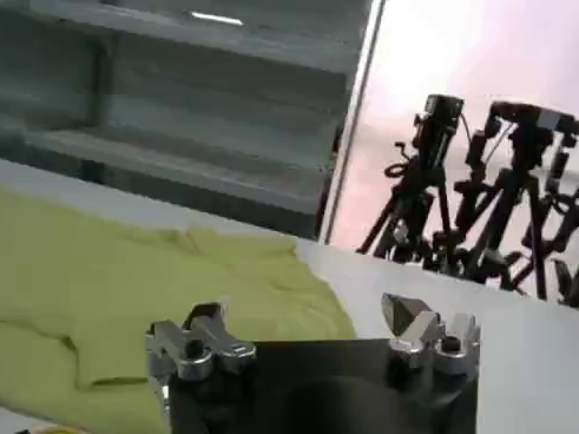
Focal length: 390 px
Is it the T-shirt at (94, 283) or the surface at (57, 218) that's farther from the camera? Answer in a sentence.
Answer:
It would be the surface at (57, 218).
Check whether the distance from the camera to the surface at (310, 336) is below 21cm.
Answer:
No.
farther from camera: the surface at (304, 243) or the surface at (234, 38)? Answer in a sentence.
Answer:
It's the surface at (234, 38).
